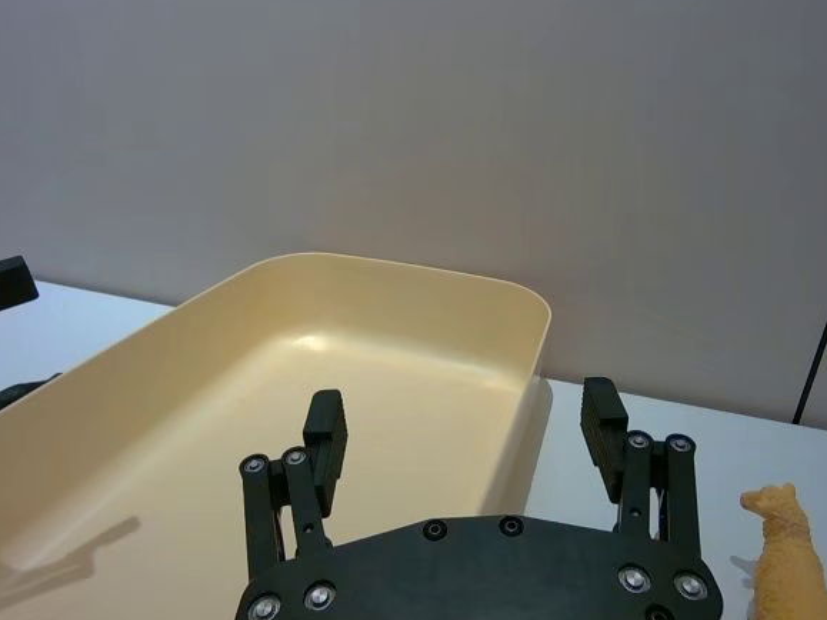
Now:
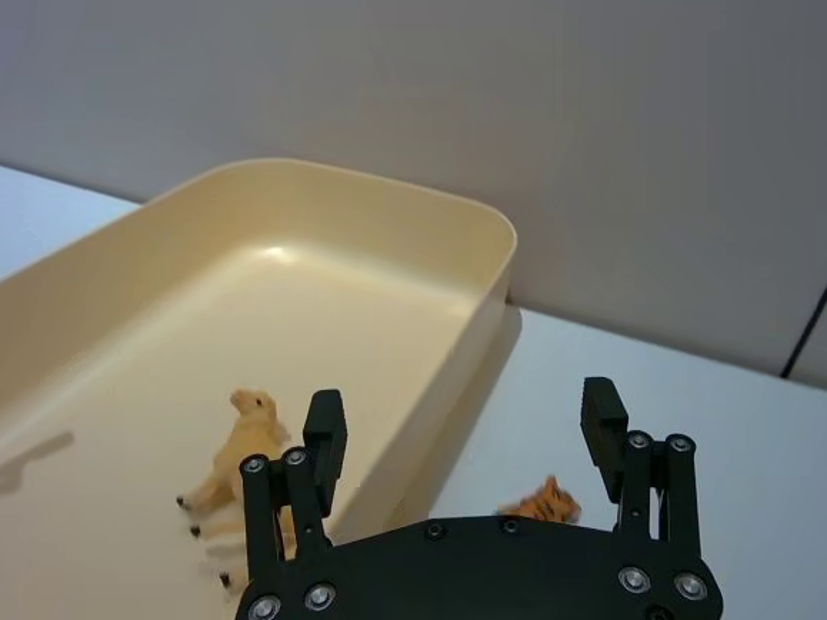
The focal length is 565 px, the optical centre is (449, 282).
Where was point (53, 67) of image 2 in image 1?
[95, 180]
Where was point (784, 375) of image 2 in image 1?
[795, 421]
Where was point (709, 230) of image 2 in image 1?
[715, 292]
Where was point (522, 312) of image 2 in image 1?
[549, 381]
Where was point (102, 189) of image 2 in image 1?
[124, 292]
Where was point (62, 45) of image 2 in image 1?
[108, 160]
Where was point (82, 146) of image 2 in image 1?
[110, 252]
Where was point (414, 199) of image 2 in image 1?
[447, 282]
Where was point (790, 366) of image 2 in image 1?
[799, 413]
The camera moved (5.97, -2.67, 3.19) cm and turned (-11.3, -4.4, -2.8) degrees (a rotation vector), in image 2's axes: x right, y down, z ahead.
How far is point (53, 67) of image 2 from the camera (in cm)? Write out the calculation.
Same point in image 1: (95, 180)
Lens distortion: small
Corrected for the turn = (95, 180) rotated by (11.3, 4.4, 2.8) degrees = (142, 50)
Shift in x = 142 − 53 = 89 px
Pixels from centre = 142 − 449 = -307 px
Depth = (focal length × move right − pixels from centre × move ahead) ÷ shift = (565 × 5.97 − (-307) × 3.19) ÷ 89 = (3373.05 − (-979.33)) ÷ 89 = 4352.38 ÷ 89 = 48.9 cm
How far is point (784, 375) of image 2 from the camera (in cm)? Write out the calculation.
Same point in image 1: (795, 421)
Lens distortion: small
Corrected for the turn = (795, 421) rotated by (11.3, 4.4, 2.8) degrees = (840, 329)
Shift in x = 840 − 784 = 56 px
Pixels from centre = 840 − 449 = 391 px
Depth = (focal length × move right − pixels from centre × move ahead) ÷ shift = (565 × 5.97 − 391 × 3.19) ÷ 56 = (3373.05 − 1247.29) ÷ 56 = 2125.76 ÷ 56 = 38.0 cm
